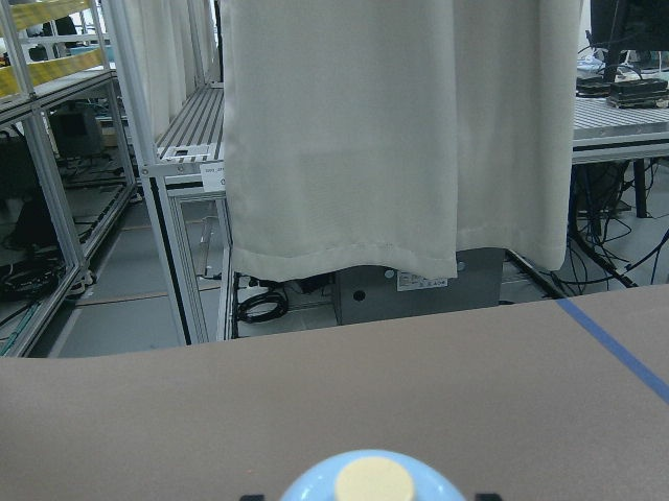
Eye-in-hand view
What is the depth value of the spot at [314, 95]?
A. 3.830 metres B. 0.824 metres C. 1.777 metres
B
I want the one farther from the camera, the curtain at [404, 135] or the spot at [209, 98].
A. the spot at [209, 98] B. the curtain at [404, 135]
A
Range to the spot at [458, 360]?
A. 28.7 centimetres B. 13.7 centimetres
A
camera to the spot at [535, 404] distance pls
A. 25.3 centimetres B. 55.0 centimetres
A
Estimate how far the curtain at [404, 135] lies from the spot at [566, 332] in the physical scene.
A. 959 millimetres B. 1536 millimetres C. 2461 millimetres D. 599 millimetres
D
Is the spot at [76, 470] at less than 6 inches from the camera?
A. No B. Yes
A
